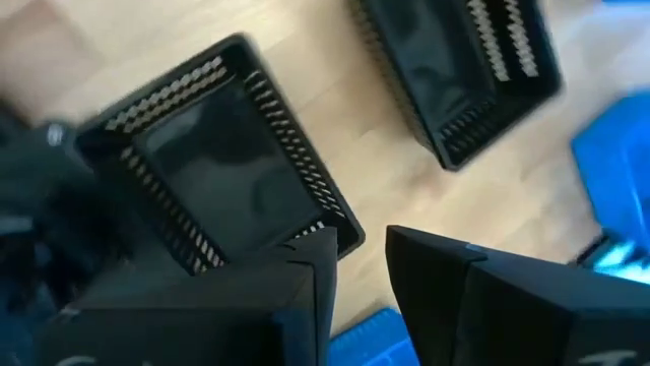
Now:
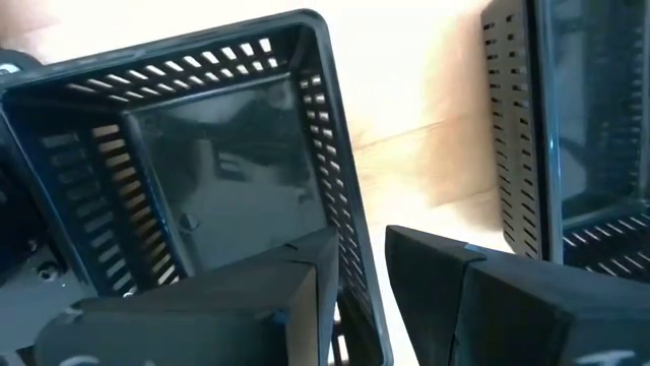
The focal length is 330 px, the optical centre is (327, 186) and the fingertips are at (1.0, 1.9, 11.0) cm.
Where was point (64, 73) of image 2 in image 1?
[97, 121]
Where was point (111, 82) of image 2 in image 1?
[123, 118]
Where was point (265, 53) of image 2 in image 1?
[217, 66]
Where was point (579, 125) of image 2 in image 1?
[443, 55]
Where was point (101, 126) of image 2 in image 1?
[124, 149]
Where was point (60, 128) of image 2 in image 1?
[106, 154]
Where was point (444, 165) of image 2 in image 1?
[357, 105]
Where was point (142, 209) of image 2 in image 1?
[166, 200]
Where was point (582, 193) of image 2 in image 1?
[456, 99]
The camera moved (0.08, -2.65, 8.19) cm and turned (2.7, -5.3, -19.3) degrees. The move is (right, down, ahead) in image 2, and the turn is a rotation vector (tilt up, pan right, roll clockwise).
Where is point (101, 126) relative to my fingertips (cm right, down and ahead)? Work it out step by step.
Same point in image 1: (124, 149)
Lens distortion: small
Corrected for the turn = (124, 149) rotated by (-2.7, 5.3, 19.3) degrees = (184, 109)
Parallax in x = 184 - 101 = 83 px
Pixels from centre = 184 - 327 = -143 px
Depth = (focal length * move right - pixels from centre * move ahead) / parallax = (330 * 0.08 - (-143) * 8.19) / 83 = (26.4 - (-1171.17)) / 83 = 1197.57 / 83 = 14.4 cm
Right of the camera ~ -10.0 cm
Down from the camera ~ -2.7 cm
From the fingertips = (right, down, depth) - fingertips = (-10.0, -2.7, 14.4) - (1.0, 1.9, 11.0) = (-11.0, -4.6, 3.4) cm
If I closed now, would that point be between the fingertips? no
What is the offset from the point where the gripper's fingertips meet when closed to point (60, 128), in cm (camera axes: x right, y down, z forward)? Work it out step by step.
Same point in image 1: (106, 154)
Lens distortion: small
Corrected for the turn = (106, 154) rotated by (-2.7, 5.3, 19.3) degrees = (167, 109)
Parallax in x = 167 - 60 = 107 px
Pixels from centre = 167 - 327 = -160 px
Depth = (focal length * move right - pixels from centre * move ahead) / parallax = (330 * 0.08 - (-160) * 8.19) / 107 = (26.4 - (-1310.4)) / 107 = 1336.8 / 107 = 12.5 cm
Right of the camera ~ -10.3 cm
Down from the camera ~ -2.2 cm
From the fingertips = (right, down, depth) - fingertips = (-10.3, -2.2, 12.5) - (1.0, 1.9, 11.0) = (-11.3, -4.1, 1.5) cm
If I closed now, would that point be between the fingertips? no
